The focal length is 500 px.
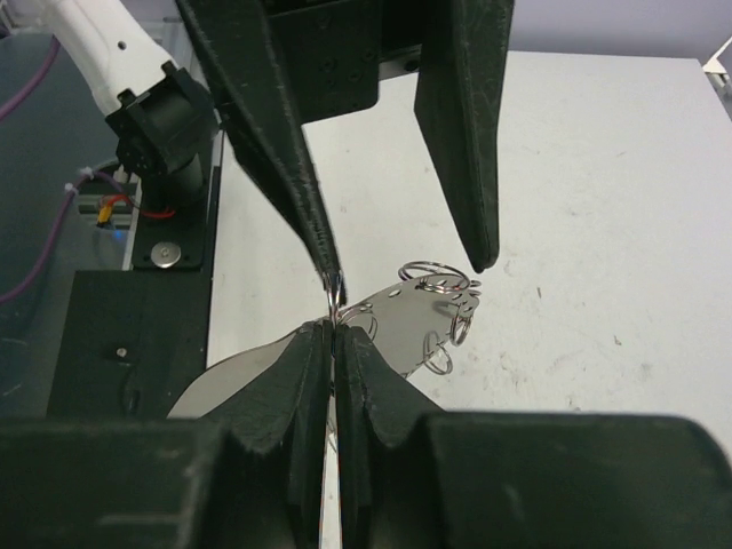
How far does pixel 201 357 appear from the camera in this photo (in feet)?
1.504

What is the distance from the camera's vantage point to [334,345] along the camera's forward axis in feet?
0.442

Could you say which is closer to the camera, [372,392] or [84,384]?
[372,392]

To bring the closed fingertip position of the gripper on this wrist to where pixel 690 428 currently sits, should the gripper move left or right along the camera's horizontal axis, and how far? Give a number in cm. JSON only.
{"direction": "right", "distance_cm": 3.3}

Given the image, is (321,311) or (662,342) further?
(662,342)

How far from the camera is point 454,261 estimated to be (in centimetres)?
54.9

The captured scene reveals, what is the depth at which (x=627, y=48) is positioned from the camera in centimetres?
77.4

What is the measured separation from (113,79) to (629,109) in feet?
2.170

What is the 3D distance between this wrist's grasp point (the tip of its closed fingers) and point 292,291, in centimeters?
36.2

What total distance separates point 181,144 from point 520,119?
0.450m

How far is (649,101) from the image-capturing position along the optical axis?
0.722 m

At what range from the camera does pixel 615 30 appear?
0.743 meters

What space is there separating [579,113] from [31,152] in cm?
69.2

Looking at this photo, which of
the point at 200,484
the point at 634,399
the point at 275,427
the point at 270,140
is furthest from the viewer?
the point at 634,399

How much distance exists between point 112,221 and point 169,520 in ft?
1.783

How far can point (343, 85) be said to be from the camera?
181mm

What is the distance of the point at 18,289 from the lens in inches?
18.17

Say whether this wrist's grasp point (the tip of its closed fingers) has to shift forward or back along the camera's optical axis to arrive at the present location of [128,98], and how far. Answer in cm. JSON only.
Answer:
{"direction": "forward", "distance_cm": 24.5}

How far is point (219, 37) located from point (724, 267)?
26.07 inches

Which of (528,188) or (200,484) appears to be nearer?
(200,484)

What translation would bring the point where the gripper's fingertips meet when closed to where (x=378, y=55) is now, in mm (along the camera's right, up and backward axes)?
(14, 95, -25)

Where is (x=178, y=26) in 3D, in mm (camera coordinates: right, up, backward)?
(-256, 339, -662)

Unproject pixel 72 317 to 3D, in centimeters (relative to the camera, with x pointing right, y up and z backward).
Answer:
(-27.9, -4.1, -45.6)

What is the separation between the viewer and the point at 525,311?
20.97 inches

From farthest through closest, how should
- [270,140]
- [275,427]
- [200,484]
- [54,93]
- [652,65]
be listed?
1. [652,65]
2. [54,93]
3. [270,140]
4. [275,427]
5. [200,484]

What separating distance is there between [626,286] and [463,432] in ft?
1.976

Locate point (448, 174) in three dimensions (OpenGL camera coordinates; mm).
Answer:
(27, 33, -164)
